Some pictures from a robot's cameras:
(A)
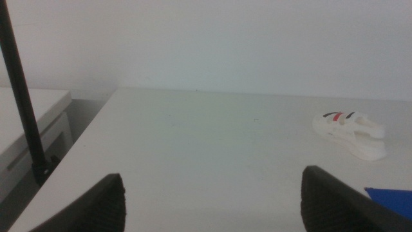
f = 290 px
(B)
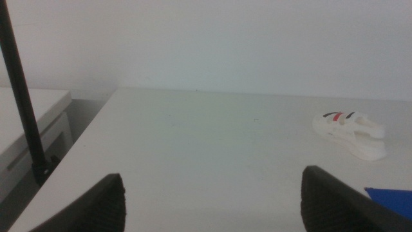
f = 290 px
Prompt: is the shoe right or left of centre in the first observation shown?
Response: right

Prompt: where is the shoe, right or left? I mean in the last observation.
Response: right

